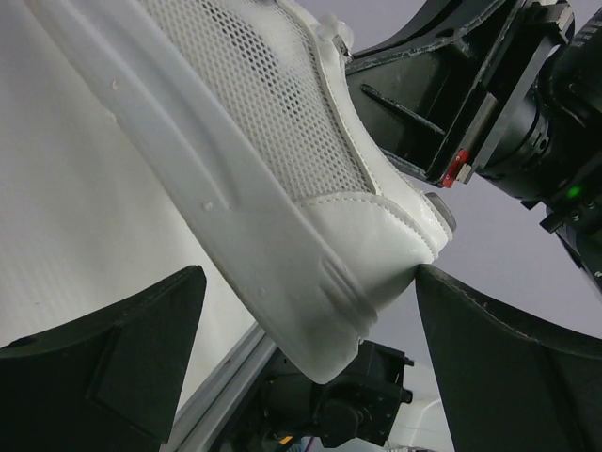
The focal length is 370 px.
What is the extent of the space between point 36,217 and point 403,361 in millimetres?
327

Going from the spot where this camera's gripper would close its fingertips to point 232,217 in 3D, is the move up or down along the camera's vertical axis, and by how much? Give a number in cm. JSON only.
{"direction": "up", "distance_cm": 2.2}

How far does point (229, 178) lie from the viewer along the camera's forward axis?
114 mm

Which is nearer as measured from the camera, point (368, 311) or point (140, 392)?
point (140, 392)

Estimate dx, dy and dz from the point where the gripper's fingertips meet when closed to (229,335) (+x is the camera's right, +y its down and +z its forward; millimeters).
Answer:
(-79, 93, 227)

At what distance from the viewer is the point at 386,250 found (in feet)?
0.425

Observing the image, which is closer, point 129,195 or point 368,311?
point 368,311

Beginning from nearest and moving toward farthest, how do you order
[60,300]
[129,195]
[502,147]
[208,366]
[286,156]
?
[286,156] < [502,147] < [60,300] < [129,195] < [208,366]

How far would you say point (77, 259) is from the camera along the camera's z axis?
0.788 ft

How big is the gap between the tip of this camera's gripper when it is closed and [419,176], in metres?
0.081

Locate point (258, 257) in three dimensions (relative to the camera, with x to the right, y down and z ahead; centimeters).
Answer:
(-1.6, 1.0, 12.0)

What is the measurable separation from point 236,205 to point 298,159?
0.081 ft

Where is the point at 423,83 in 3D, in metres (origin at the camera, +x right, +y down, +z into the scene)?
(0.058, -0.070, 0.179)

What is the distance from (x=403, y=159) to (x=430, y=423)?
25.3 cm

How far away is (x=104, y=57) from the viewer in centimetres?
10.2

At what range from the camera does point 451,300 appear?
11.1 cm

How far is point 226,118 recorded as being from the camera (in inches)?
4.32

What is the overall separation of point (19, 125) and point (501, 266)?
63.1 centimetres

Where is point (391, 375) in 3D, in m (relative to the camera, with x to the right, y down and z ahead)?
(0.082, 0.141, 0.347)

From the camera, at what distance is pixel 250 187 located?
115 millimetres

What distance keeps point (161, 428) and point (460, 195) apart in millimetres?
569

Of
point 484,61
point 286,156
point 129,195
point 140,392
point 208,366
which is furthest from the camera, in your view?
point 208,366

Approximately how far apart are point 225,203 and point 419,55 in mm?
121

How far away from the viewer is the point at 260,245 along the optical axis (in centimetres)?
11.9

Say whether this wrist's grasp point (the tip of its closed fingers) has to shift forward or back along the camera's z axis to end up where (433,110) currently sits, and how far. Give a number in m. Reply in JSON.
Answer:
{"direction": "forward", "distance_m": 0.036}

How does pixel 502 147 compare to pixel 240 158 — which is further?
pixel 502 147

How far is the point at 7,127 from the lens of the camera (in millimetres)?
215
